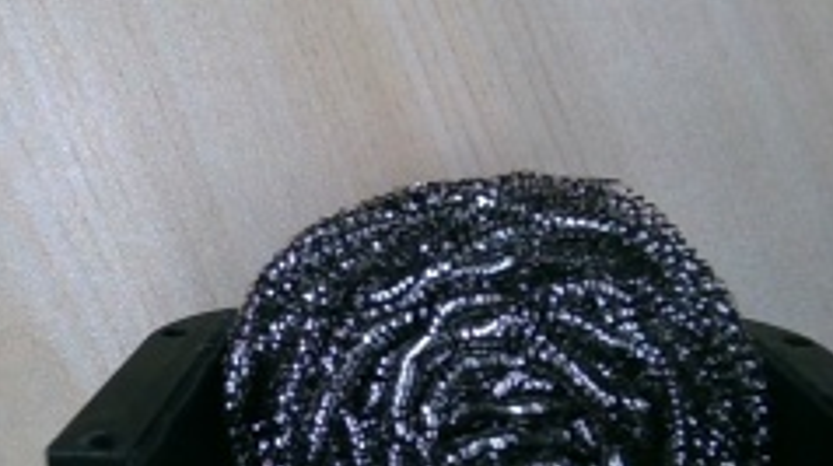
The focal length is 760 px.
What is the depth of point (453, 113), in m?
0.112
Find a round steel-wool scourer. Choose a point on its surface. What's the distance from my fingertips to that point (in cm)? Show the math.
Where the fingertips would meet: pixel (457, 348), depth ~ 11.2 cm
Round steel-wool scourer: pixel (495, 387), depth ~ 6.5 cm
Ahead = object depth - fingertip depth = 6.5 - 11.2 = -4.7 cm
Right of the fingertips ~ 0.0 cm
Down from the fingertips ~ 0.1 cm
Distance = sqrt(ahead**2 + right**2 + down**2) = sqrt((-4.7)**2 + 0.0**2 + 0.1**2) = 4.7 cm
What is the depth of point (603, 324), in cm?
6.6
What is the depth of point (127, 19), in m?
0.114
